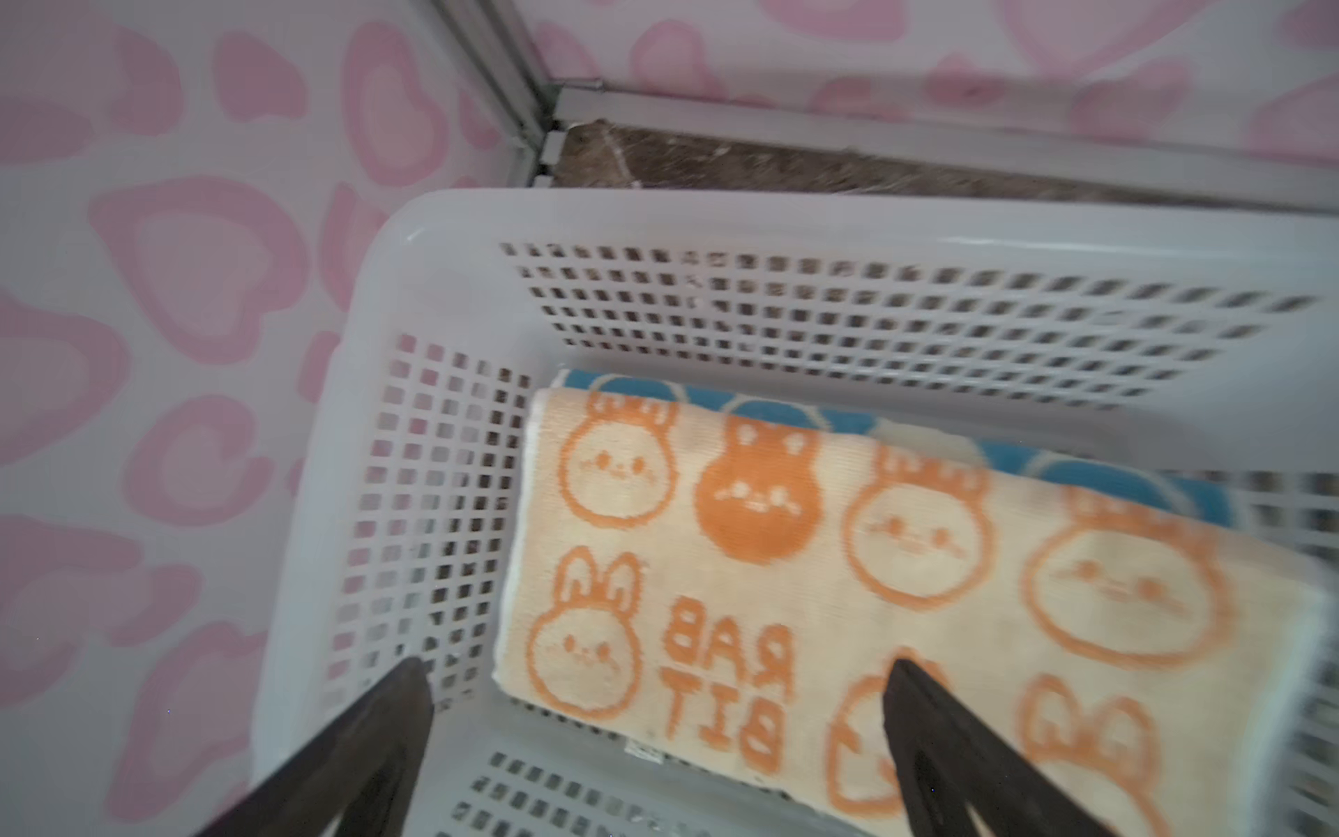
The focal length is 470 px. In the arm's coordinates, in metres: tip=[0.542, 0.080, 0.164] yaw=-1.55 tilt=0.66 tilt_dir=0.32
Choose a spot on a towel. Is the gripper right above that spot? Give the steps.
Towel: at (736, 556)
Going straight down, the gripper lands at: (702, 592)
Offset right in the image ≈ 0.014 m
Offset up in the image ≈ 0.014 m
Image right, in the arm's axes = (cos(yaw), sin(yaw)) = (cos(-1.55), sin(-1.55)) = (0.021, -1.000)
Image up, in the arm's axes = (-sin(yaw), cos(yaw)) = (1.000, 0.021)
Move = offset right × image right + offset up × image up = 0.014 × (0.021, -1.000) + 0.014 × (1.000, 0.021) = (0.014, -0.014) m
Target = tip + move = (0.542, 0.080) + (0.014, -0.014) = (0.556, 0.066) m
Distance to move = √(0.014² + (-0.014)²) = 0.01980 m
Lined up (within 0.02 m)? 0.01980 < 0.02, so yes
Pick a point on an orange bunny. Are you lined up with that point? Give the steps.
Orange bunny: at (583, 649)
Going straight down, the gripper lands at: (702, 592)
Offset right in the image ≈ -0.050 m
Offset up in the image ≈ -0.023 m
Image right, in the arm's axes = (cos(yaw), sin(yaw)) = (cos(-1.55), sin(-1.55)) = (0.021, -1.000)
Image up, in the arm's axes = (-sin(yaw), cos(yaw)) = (1.000, 0.021)
Move = offset right × image right + offset up × image up = -0.050 × (0.021, -1.000) + (-0.023) × (1.000, 0.021) = (-0.024, 0.050) m
Target = tip + move = (0.542, 0.080) + (-0.024, 0.050) = (0.518, 0.130) m
Distance to move = √((-0.024)² + 0.050²) = 0.055 m
Lined up (within 0.02 m)? 0.055 ≥ 0.02, so no
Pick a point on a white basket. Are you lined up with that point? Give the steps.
White basket: at (1146, 329)
Going straight down, the gripper lands at: (702, 592)
Offset right in the image ≈ 0.147 m
Offset up in the image ≈ 0.085 m
Image right, in the arm's axes = (cos(yaw), sin(yaw)) = (cos(-1.55), sin(-1.55)) = (0.021, -1.000)
Image up, in the arm's axes = (-sin(yaw), cos(yaw)) = (1.000, 0.021)
Move = offset right × image right + offset up × image up = 0.147 × (0.021, -1.000) + 0.085 × (1.000, 0.021) = (0.088, -0.145) m
Target = tip + move = (0.542, 0.080) + (0.088, -0.145) = (0.630, -0.065) m
Distance to move = √(0.088² + (-0.145)²) = 0.170 m
Lined up (within 0.02 m)? 0.170 ≥ 0.02, so no
